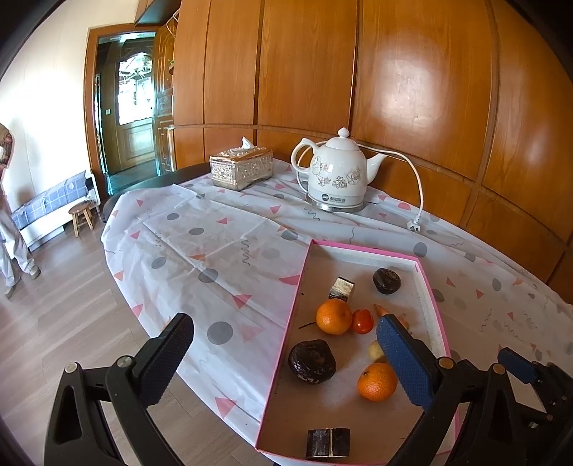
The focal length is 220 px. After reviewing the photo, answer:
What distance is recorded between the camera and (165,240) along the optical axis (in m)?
0.37

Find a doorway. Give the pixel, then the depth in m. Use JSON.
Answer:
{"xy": [132, 104], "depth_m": 2.517}

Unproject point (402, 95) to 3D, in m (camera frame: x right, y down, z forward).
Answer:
(0.294, -0.383, 0.390)

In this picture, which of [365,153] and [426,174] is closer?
[426,174]

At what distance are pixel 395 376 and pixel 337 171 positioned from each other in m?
0.41

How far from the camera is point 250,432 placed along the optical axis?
0.505 ft

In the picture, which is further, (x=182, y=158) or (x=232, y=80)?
(x=182, y=158)

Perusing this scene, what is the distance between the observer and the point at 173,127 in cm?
108.6

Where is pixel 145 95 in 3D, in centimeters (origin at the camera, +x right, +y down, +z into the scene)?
(-251.2, -278.4, 264.3)

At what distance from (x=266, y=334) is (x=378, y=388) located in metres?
0.13

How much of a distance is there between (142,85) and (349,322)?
4.58 meters

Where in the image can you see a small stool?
(83,215)

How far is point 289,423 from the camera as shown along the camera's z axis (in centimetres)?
14.9

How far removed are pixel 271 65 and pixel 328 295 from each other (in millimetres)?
746

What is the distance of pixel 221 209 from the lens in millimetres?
479

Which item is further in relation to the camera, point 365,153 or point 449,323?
point 365,153

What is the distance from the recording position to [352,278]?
308 millimetres

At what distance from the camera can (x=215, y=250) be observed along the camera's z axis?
0.35 metres

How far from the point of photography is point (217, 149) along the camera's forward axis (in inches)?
35.65
